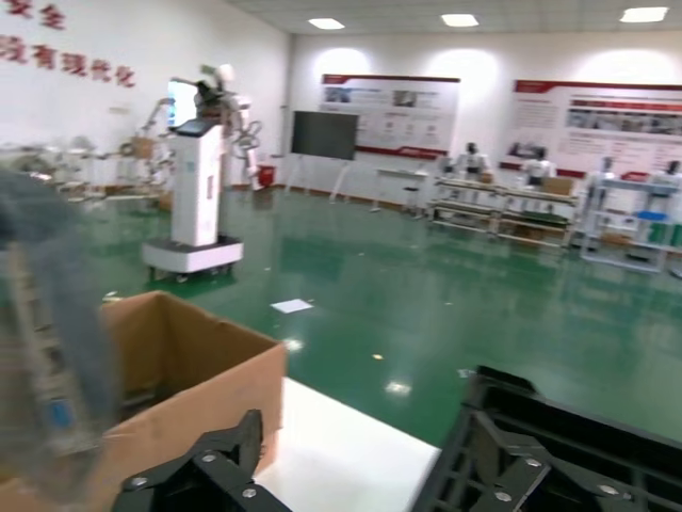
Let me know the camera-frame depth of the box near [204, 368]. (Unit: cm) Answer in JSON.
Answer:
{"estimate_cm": 57.3}
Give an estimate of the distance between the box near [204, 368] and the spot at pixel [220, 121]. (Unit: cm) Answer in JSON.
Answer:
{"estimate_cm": 300.0}
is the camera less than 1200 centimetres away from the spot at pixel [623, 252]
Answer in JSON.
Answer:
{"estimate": true}
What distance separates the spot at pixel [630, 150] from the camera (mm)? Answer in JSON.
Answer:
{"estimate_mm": 5527}
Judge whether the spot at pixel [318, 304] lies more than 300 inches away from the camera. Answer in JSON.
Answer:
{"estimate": false}
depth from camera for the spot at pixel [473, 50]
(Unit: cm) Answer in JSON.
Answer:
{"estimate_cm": 637.1}
